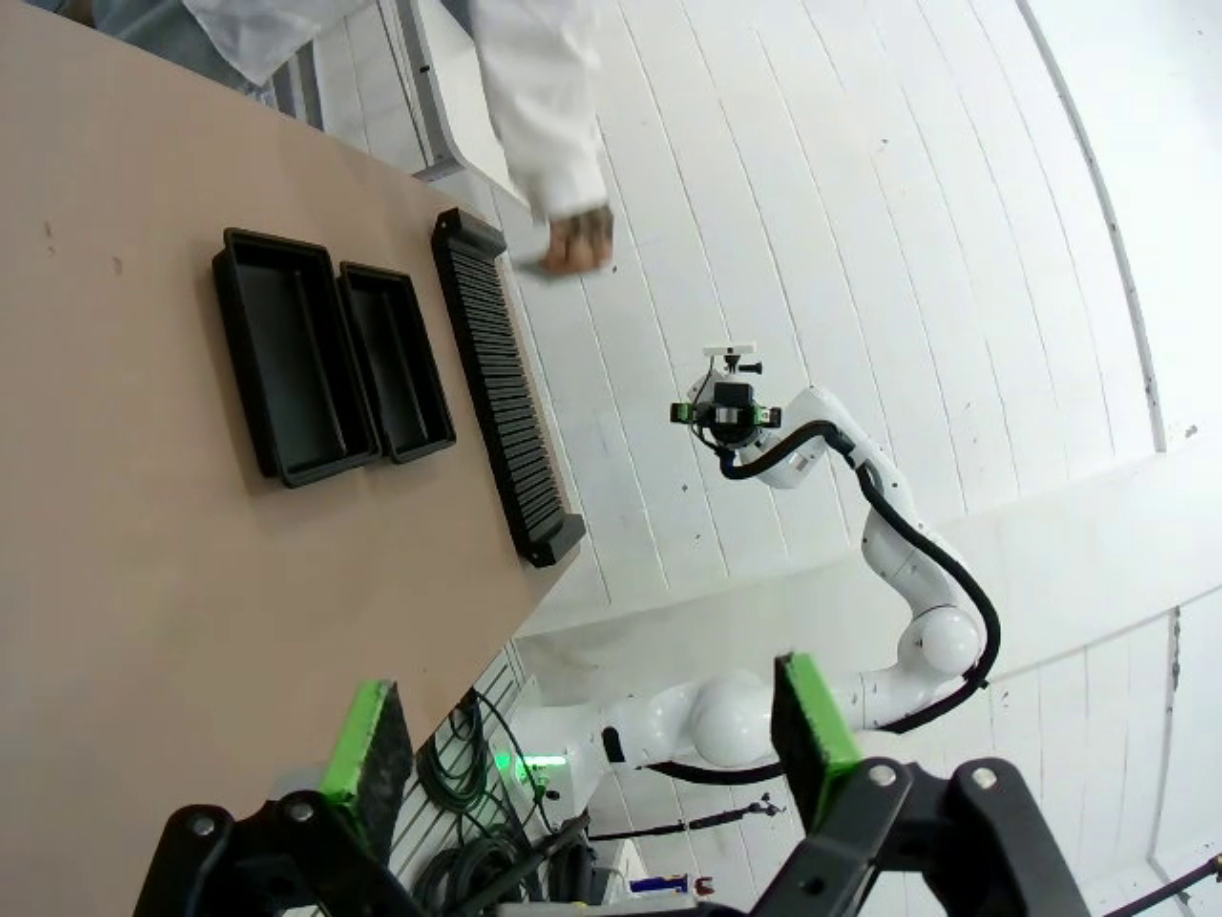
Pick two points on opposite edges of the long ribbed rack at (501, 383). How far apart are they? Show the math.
Real size ≈ 47.9 cm
Edges: (456, 209), (555, 562)
Size in pixels = sqrt((555 - 456)^2 + (562 - 209)^2) = 367 px
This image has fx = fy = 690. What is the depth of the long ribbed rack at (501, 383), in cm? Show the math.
Distance from the camera = focal length * real size / size in pixels = 690 * 47.9 / 367 = 90.1 cm
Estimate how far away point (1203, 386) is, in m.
1.61
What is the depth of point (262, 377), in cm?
43.1
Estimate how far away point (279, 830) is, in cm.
9.2
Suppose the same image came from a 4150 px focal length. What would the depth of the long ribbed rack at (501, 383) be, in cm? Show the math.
Distance from the camera = focal length * real size / size in pixels = 4150 * 47.9 / 367 = 541.6 cm
